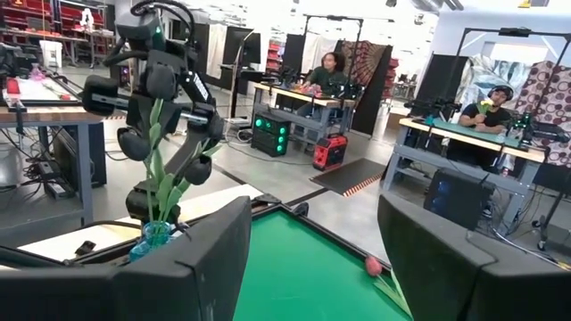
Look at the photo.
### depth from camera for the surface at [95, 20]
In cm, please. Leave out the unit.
508.6

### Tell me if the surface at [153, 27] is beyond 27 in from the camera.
nope

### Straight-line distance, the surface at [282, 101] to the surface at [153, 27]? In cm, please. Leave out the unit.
370.0

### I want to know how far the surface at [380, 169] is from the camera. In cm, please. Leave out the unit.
395.9

